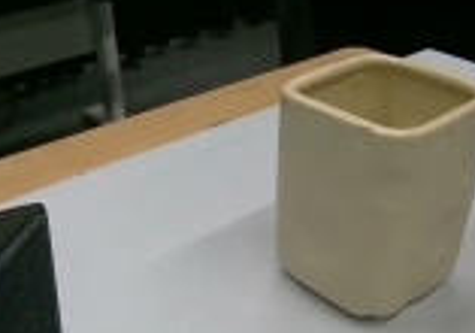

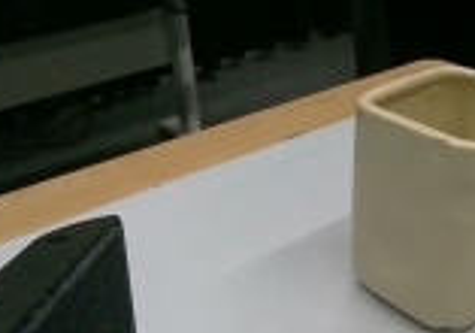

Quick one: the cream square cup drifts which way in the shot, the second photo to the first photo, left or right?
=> Left
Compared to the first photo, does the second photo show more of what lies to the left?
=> Yes
